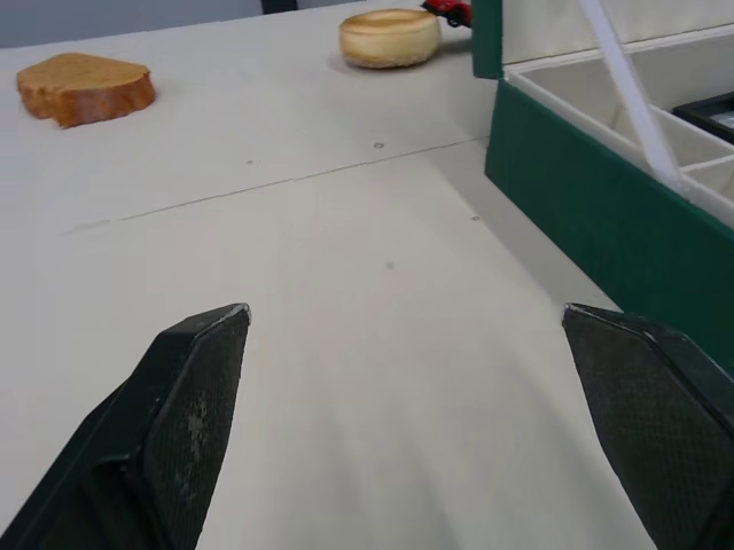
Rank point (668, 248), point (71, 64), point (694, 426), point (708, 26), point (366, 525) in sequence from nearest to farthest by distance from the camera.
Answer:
point (694, 426), point (366, 525), point (668, 248), point (708, 26), point (71, 64)

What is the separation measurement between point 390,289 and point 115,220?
6.62 inches

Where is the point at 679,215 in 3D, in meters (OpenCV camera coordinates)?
(0.110, -0.021, 0.158)

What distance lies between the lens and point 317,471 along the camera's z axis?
0.491 ft

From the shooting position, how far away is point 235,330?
0.302 ft

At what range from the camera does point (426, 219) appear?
0.248 meters

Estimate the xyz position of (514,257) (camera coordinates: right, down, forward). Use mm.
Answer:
(72, -8, 221)

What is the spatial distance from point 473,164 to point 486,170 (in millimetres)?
15

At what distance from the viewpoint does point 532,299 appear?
0.201m

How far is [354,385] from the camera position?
17.4cm

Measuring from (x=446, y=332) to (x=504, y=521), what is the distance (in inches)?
2.93

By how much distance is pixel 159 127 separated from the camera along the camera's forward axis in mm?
349

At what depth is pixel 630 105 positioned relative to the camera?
16.9 centimetres

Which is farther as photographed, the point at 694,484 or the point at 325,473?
the point at 325,473

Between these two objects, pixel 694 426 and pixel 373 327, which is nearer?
pixel 694 426

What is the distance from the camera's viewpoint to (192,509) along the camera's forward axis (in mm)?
70

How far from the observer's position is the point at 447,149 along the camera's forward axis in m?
0.301

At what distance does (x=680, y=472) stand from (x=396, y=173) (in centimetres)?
23.8

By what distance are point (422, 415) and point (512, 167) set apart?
0.151 meters

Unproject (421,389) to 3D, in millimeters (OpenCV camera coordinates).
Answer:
(20, 43, 171)

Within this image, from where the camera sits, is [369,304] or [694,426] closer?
[694,426]

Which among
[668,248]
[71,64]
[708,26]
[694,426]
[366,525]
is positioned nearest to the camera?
[694,426]

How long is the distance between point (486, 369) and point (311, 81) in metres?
0.321
